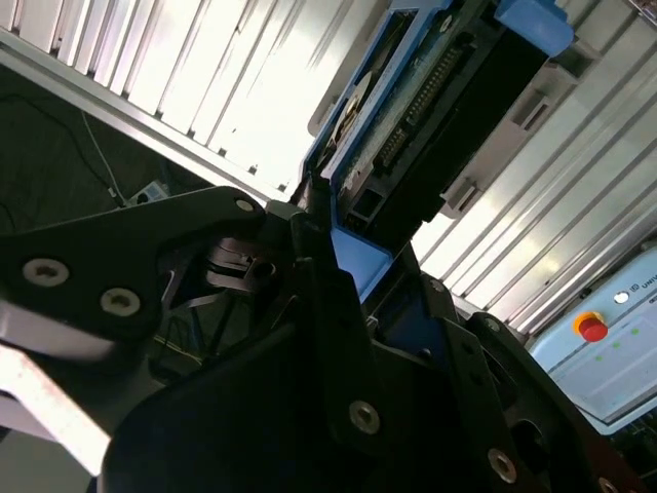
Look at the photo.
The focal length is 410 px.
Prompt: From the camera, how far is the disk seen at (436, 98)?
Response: Measured from the camera, the disk seen at (436, 98) is 113 mm away.

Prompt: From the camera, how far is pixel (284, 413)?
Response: Measured from the camera, pixel (284, 413) is 67 mm away.

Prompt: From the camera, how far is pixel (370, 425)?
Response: Measured from the camera, pixel (370, 425) is 63 mm away.

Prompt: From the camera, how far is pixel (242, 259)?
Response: Measured from the camera, pixel (242, 259) is 107 mm away.

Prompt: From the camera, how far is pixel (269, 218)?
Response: Measured from the camera, pixel (269, 218) is 114 mm away.

